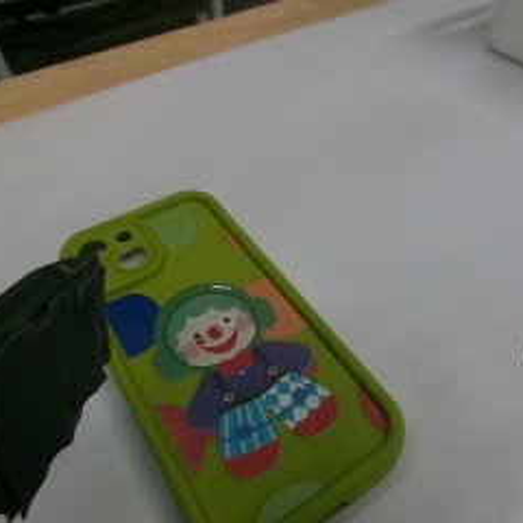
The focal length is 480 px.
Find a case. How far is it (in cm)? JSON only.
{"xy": [234, 369], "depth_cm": 16.8}
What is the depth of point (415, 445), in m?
0.162
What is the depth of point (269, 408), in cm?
15.9
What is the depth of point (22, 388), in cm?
6.6
